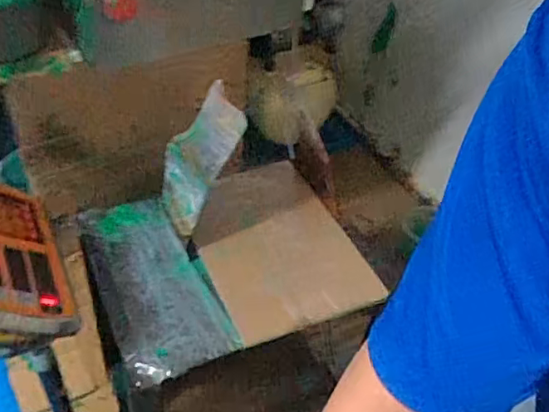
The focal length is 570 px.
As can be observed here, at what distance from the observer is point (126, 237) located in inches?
33.51

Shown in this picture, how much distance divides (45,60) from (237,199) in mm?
369

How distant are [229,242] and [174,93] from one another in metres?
0.342

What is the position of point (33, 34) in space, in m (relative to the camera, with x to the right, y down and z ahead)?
(-0.324, -0.231, 0.735)

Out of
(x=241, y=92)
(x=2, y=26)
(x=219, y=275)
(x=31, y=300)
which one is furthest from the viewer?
(x=241, y=92)

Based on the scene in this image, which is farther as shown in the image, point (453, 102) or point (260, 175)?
point (453, 102)

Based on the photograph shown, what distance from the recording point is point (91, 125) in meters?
1.010

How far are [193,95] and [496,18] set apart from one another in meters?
0.679

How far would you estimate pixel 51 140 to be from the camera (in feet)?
3.284

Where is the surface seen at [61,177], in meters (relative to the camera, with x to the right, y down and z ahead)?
(-0.422, -0.057, 1.100)

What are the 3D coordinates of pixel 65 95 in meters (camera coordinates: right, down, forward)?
(-0.341, -0.179, 0.898)

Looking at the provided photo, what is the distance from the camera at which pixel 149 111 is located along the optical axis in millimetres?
1047

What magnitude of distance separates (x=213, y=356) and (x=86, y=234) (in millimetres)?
267

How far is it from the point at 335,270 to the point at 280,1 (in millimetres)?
454

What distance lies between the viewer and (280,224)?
2.946 feet

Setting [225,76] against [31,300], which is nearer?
[31,300]

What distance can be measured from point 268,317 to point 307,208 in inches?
9.15

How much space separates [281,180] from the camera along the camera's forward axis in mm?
962

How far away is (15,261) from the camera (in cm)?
64.4

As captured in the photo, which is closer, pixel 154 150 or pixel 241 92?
pixel 154 150

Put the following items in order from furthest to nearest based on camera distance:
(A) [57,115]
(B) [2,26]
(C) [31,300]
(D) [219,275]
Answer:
1. (A) [57,115]
2. (D) [219,275]
3. (B) [2,26]
4. (C) [31,300]

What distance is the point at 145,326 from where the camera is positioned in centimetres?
74.1

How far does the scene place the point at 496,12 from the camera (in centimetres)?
123.2
